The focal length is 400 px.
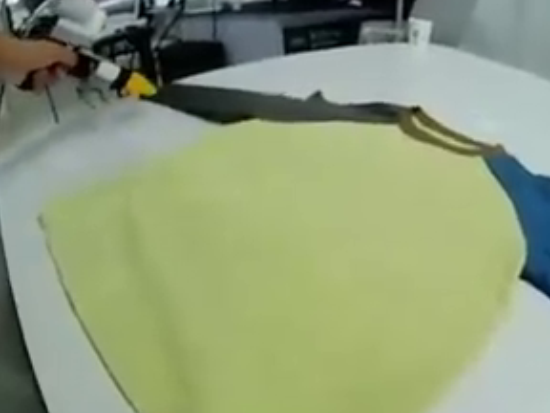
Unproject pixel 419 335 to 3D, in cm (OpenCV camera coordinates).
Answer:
(8.1, 7.0, 20.7)

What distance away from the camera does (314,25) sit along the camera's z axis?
7.537 feet

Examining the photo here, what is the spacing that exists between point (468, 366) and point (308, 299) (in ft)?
0.334

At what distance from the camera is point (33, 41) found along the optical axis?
47.2 cm

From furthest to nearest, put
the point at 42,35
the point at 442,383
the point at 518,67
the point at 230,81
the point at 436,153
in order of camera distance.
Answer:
the point at 518,67
the point at 230,81
the point at 42,35
the point at 436,153
the point at 442,383

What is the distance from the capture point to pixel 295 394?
18.1 cm

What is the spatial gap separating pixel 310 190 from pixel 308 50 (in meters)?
2.247

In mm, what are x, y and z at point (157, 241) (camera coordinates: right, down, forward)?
(-89, 25, 296)

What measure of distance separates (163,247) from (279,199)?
0.103m

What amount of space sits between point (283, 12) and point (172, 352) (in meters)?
2.389

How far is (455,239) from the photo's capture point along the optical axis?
0.914ft

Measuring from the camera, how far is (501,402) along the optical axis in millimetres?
166

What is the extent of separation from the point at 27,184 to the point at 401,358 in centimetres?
45.3

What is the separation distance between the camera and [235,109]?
0.546m

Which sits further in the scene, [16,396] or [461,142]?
[461,142]

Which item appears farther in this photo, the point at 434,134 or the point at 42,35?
the point at 42,35

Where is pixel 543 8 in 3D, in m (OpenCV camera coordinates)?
(1.657, -1.394, 1.962)

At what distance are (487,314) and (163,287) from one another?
0.207 meters

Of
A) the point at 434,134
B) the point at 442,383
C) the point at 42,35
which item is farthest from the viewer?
the point at 42,35

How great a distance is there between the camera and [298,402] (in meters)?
0.177

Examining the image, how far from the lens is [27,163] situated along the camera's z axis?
0.493 meters

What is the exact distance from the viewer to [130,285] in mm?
256

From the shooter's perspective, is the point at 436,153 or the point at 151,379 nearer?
the point at 151,379
